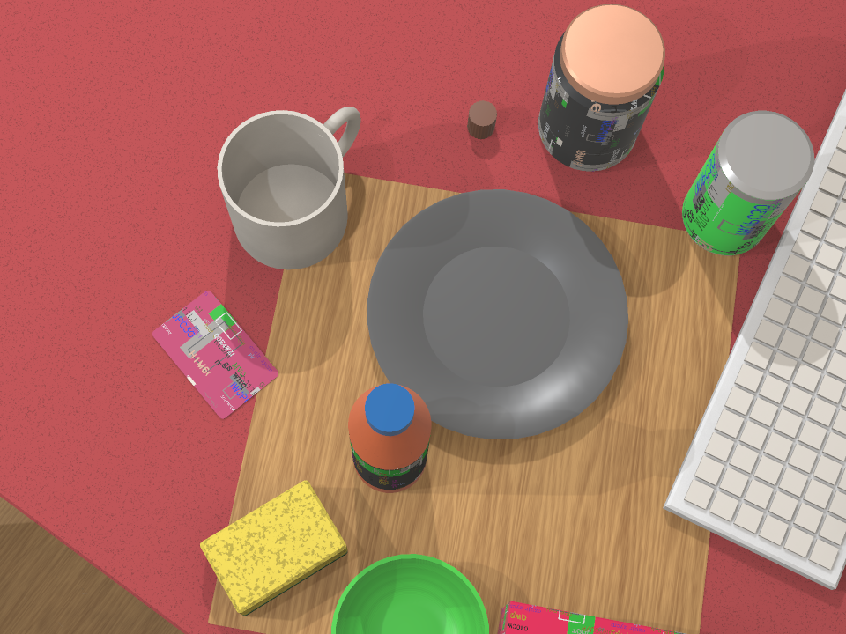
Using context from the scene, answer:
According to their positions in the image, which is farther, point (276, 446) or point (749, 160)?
point (276, 446)

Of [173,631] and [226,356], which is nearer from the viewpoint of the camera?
[226,356]

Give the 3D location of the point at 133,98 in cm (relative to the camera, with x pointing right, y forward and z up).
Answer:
(-22.7, 100.9, 17.2)

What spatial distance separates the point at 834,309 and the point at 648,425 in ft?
0.540

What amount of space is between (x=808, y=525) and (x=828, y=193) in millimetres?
256

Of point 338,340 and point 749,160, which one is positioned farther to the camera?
point 338,340

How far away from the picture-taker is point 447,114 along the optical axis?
3.319 feet

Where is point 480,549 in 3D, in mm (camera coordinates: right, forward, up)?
(41, 914, -165)

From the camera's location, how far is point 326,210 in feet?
2.931

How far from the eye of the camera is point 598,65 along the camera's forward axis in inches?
34.79

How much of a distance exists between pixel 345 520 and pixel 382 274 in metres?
0.183

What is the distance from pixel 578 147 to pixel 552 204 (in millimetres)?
48

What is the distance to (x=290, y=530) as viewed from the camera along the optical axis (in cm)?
88.2

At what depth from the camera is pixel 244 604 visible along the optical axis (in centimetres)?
86.7

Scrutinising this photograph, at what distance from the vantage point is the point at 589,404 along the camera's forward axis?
93.0cm

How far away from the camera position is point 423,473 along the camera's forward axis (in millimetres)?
929

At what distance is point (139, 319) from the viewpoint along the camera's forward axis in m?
0.957
